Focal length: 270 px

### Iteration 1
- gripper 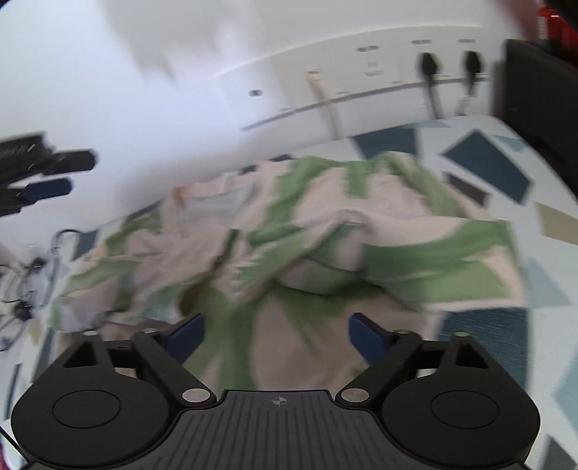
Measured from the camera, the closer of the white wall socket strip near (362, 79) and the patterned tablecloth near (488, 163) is the patterned tablecloth.
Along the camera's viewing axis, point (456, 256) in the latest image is 15 cm out.

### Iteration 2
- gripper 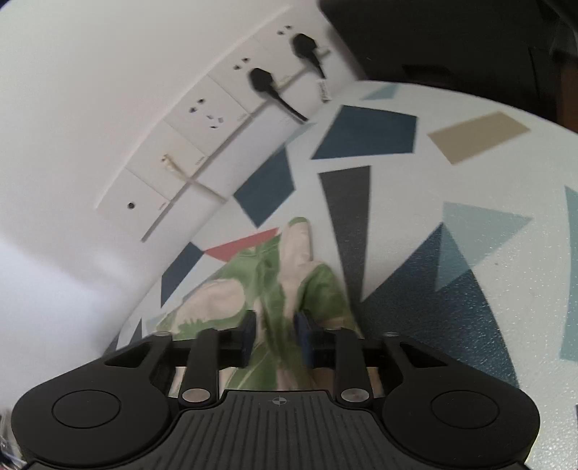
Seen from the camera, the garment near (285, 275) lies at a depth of 18 cm.
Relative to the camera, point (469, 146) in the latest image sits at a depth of 21 cm.
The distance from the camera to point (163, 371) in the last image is 7 cm.
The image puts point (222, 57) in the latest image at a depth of 28 cm.
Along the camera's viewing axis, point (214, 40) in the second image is 27 cm out.
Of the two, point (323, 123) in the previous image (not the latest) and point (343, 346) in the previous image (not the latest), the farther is point (323, 123) in the previous image (not the latest).
